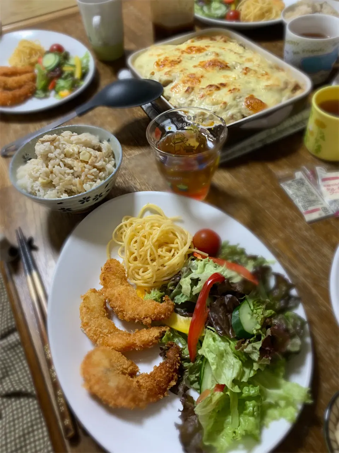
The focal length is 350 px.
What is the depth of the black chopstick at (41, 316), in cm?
31.2
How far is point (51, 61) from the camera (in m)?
0.552
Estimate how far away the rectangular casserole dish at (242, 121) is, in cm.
42.7
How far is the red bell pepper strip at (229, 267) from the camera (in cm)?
30.8
